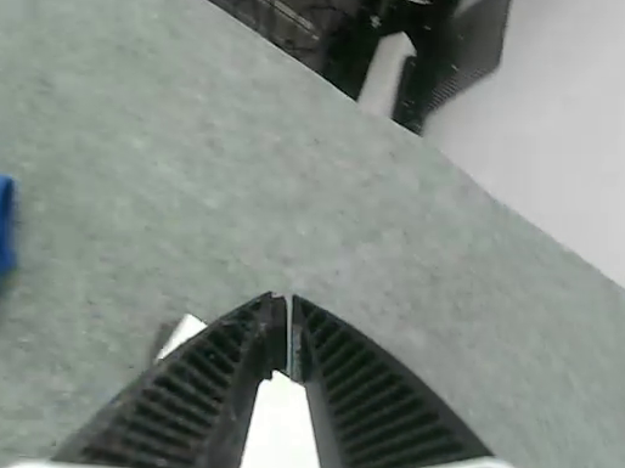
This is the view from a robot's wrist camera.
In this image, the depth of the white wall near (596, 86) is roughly 73.4 centimeters.
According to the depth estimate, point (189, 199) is 33.7 centimeters from the camera.
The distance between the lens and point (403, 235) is 40.5 centimeters.
